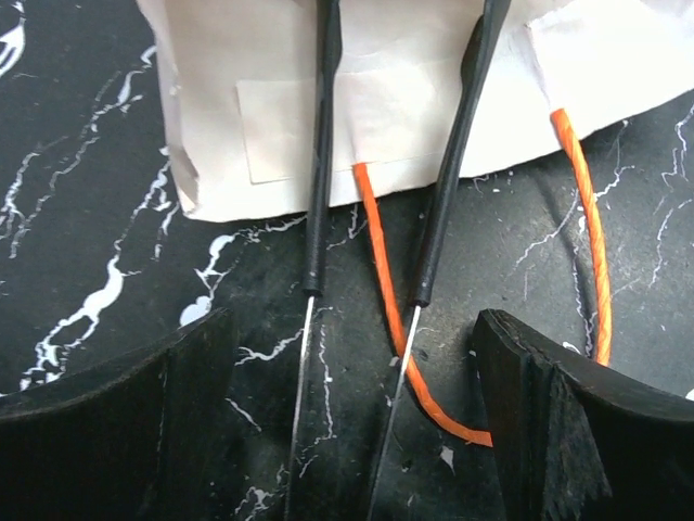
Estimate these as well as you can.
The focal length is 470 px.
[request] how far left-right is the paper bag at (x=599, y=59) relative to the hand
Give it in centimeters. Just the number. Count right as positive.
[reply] +8.7
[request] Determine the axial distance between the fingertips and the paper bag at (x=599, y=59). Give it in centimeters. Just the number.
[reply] 7.9
